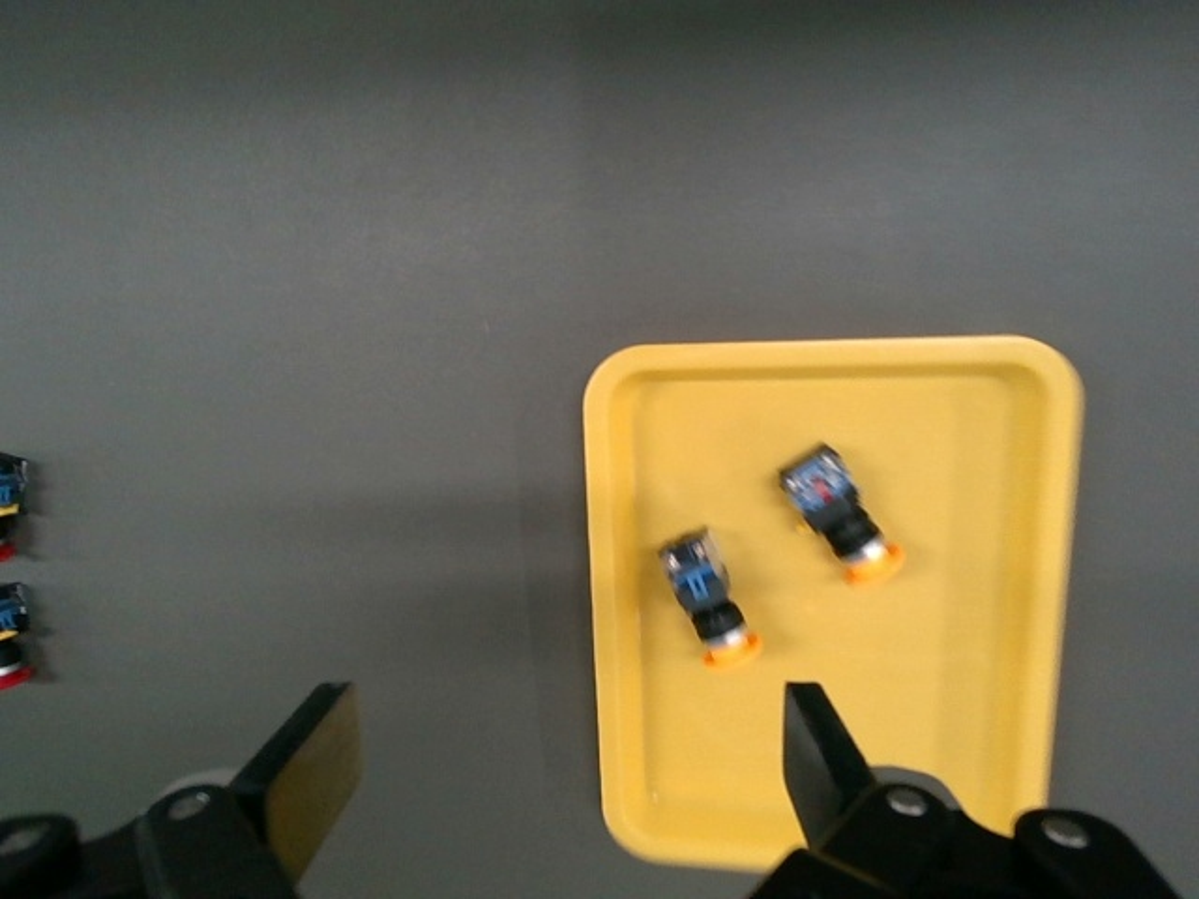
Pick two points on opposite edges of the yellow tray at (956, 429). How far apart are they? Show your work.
True span ≈ 26.6 cm
Edges: (593, 610), (1063, 597)
Span in pixels = √((1063 - 593)² + (610 - 597)²) = 470 px
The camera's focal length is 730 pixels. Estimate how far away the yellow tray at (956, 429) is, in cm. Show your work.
Depth = focal length × true span / span in pixels = 730 × 26.6 / 470 = 41.3 cm
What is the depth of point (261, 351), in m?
0.48
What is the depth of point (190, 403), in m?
0.50
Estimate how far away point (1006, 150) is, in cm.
38.5
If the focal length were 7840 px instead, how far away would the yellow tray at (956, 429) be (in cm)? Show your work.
Depth = focal length × true span / span in pixels = 7840 × 26.6 / 470 = 443.7 cm
